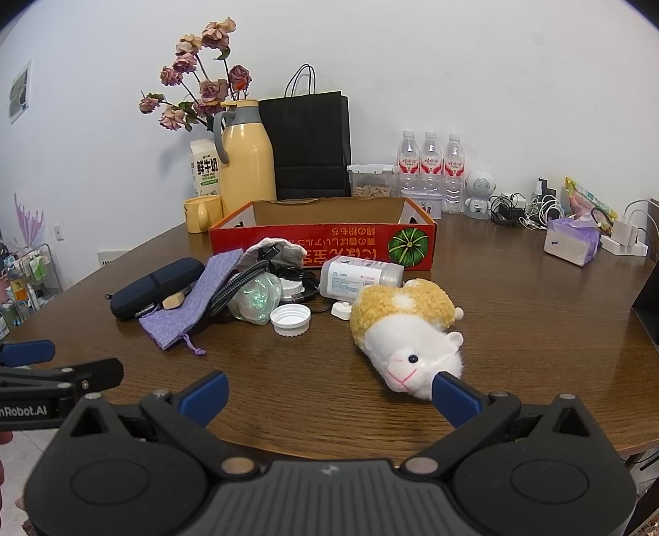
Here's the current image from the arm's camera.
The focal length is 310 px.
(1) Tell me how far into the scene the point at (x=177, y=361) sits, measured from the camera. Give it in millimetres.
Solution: Looks like 271 millimetres.
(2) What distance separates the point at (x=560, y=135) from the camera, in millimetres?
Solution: Roughly 695 millimetres from the viewpoint.
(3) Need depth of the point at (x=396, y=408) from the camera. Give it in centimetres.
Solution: Maybe 21.6 centimetres.
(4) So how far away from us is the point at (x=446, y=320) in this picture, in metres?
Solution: The point at (x=446, y=320) sits about 0.271 metres away.
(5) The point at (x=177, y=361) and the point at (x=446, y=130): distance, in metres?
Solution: Around 0.856 metres.
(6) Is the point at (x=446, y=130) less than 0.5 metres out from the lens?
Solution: no
